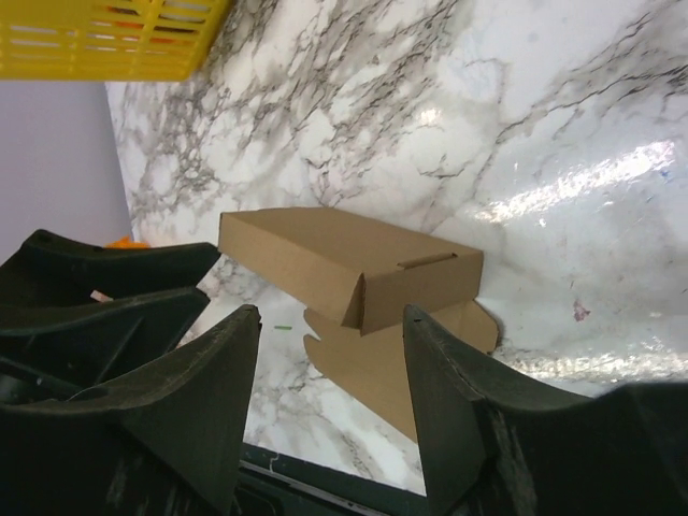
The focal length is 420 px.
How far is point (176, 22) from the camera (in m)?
0.365
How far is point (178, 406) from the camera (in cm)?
7.9
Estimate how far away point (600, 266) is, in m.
0.176
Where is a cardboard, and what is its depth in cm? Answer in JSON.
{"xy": [355, 268], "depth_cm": 17.1}
